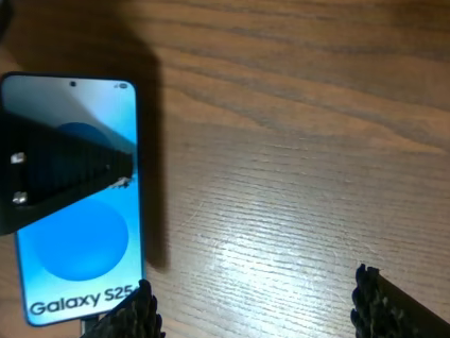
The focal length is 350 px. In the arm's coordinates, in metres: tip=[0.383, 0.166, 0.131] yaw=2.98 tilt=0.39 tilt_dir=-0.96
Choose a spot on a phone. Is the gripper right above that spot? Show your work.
Phone: at (80, 248)
Going straight down, the gripper lands at: (304, 206)
Gap right in the picture ≈ -0.138 m
Gap up in the picture ≈ -0.028 m
Picture right, in the arm's axes = (cos(yaw), sin(yaw)) = (cos(2.98), sin(2.98)) = (-0.987, 0.161)
Picture up, in the arm's axes = (-sin(yaw), cos(yaw)) = (-0.161, -0.987)
Move = gap right × picture right + gap up × picture up = -0.138 × (-0.987, 0.161) + (-0.028) × (-0.161, -0.987) = (0.141, 0.005) m
New position = tip + move = (0.383, 0.166) + (0.141, 0.005) = (0.524, 0.171) m
Length of the move = √(0.141² + 0.005²) = 0.141 m
Lined up (within 0.02 m)? 0.141 ≥ 0.02, so no
